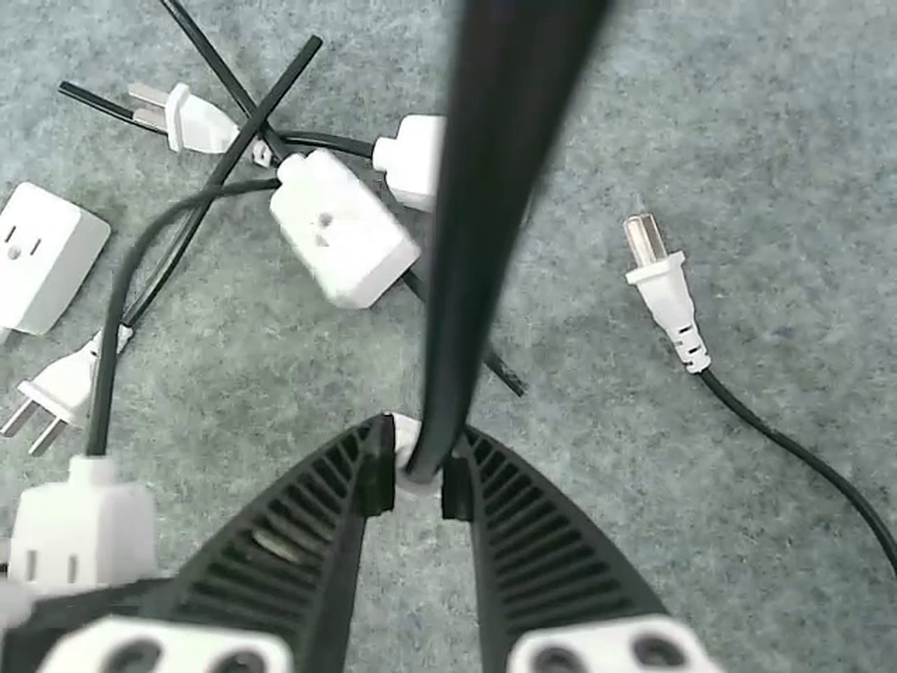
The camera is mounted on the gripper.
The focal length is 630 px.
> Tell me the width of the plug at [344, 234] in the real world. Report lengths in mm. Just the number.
33
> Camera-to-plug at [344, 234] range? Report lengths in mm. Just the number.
209
